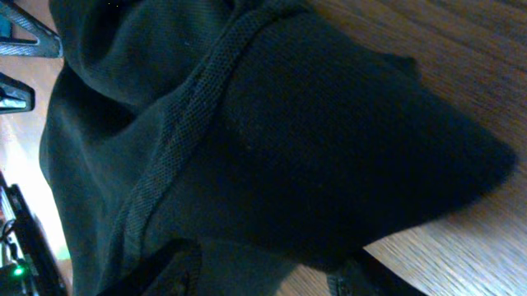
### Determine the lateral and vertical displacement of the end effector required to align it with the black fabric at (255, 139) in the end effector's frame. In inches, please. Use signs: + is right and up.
-0.1, 1.5

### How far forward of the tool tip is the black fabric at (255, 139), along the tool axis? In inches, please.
0.3

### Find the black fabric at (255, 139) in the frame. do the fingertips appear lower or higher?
lower

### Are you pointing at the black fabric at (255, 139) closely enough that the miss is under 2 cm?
no

